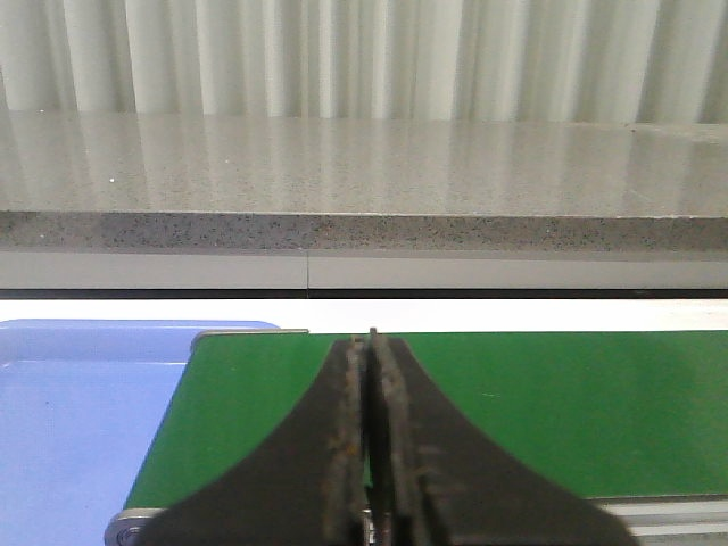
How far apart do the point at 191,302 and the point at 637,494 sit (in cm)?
44.7

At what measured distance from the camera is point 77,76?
106.9 centimetres

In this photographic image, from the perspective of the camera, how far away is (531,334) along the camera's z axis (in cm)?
39.6

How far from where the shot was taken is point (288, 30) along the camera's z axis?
1.05 meters

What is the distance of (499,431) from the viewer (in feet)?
1.00

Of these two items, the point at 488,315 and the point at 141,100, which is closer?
the point at 488,315

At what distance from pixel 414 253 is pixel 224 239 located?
19.5 cm

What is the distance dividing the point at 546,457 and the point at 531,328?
260mm

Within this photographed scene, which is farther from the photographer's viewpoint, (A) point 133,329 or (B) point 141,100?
(B) point 141,100

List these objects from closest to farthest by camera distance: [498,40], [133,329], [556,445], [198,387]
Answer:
[556,445], [198,387], [133,329], [498,40]

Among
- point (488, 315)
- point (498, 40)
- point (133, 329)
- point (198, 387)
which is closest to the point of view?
point (198, 387)

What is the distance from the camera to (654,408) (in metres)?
0.32

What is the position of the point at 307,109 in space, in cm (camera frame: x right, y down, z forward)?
(-11.6, -27.8, 112.5)

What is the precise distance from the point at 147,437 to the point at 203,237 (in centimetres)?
22.4

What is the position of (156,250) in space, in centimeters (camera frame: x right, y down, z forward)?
(-21.2, 0.3, 57.0)

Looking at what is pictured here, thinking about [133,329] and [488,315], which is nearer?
[133,329]

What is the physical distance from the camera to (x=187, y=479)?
0.881 feet

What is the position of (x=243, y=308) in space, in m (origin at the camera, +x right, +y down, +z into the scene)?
(-0.123, 0.062, 0.569)

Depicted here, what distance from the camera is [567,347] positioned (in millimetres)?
383

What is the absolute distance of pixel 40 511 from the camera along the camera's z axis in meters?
0.33

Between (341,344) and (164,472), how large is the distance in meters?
0.21

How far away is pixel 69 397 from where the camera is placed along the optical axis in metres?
0.43

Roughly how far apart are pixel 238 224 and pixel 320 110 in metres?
0.61
